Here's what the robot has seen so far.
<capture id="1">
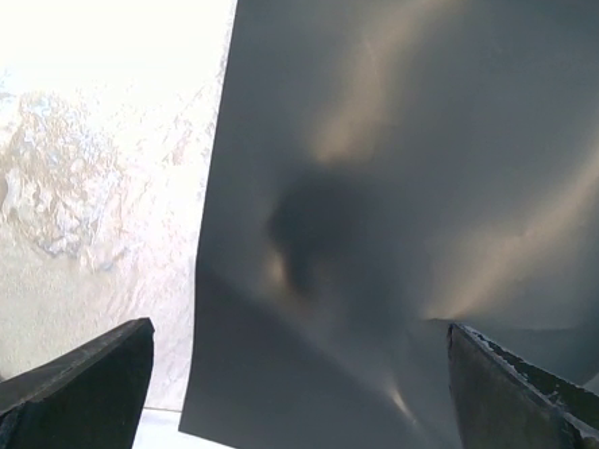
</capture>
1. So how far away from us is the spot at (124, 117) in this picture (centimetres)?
24.1 cm
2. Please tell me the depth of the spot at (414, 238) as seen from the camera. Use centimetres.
23.5 cm
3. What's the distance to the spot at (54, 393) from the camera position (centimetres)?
9.5 cm
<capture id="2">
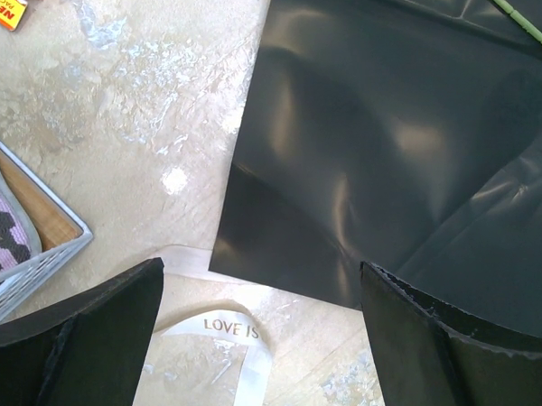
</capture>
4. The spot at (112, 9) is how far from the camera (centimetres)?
26.8 cm
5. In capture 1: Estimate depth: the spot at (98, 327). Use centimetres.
26.0 cm
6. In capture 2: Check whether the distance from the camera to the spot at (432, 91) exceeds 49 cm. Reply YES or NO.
NO
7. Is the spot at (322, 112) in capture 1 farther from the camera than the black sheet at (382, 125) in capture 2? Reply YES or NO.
NO
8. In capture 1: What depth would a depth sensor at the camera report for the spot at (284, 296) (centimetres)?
24.6 cm
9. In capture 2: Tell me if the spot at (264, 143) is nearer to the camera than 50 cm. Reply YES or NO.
YES
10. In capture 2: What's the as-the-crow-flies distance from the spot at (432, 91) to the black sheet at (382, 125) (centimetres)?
5.2 cm
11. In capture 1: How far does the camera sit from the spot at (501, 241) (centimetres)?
23.0 cm
